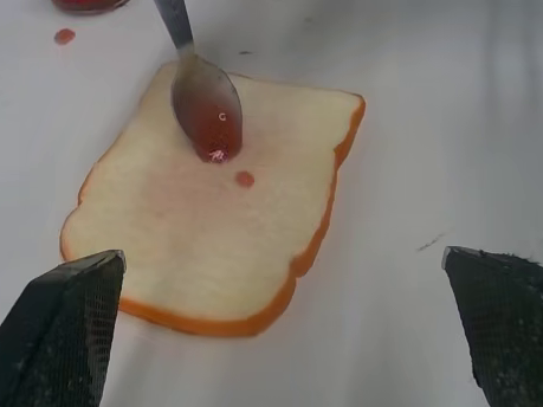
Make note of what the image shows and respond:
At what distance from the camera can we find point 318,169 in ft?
0.670

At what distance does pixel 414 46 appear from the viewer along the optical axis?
0.269 m

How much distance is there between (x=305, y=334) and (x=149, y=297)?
0.190 ft

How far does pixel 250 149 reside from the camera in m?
0.213

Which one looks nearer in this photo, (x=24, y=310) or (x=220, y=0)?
(x=24, y=310)

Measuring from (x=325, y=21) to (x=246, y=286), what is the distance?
0.189 m

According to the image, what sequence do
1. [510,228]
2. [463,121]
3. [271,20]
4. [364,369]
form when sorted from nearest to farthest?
[364,369]
[510,228]
[463,121]
[271,20]

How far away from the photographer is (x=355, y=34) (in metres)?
0.279

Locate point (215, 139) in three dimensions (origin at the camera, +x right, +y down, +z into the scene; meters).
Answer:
(-0.025, -0.028, 0.207)

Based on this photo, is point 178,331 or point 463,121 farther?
point 463,121

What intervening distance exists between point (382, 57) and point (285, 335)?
171 mm

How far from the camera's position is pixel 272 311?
0.166 m

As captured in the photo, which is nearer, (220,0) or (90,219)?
(90,219)

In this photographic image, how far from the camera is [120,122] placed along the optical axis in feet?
0.782

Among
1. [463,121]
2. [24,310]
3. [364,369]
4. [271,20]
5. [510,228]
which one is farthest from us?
[271,20]

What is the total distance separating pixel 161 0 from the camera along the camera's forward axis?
0.660 feet

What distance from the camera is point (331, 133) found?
218 millimetres

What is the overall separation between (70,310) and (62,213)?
14.7cm

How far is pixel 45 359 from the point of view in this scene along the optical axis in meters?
0.062

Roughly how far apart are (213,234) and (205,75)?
0.077 meters

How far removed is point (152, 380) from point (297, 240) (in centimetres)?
7.4

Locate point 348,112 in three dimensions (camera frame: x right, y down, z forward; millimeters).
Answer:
(36, -43, 225)

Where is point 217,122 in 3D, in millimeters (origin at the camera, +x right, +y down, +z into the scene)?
(-24, -36, 207)
